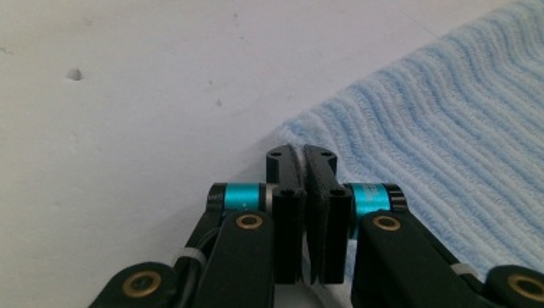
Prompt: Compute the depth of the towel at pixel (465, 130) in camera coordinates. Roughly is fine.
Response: Roughly 0.14m.

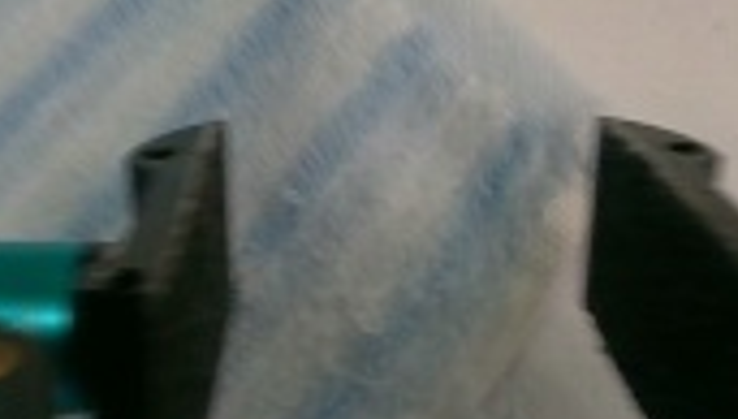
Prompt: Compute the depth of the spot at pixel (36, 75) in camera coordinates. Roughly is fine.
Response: Roughly 0.12m.

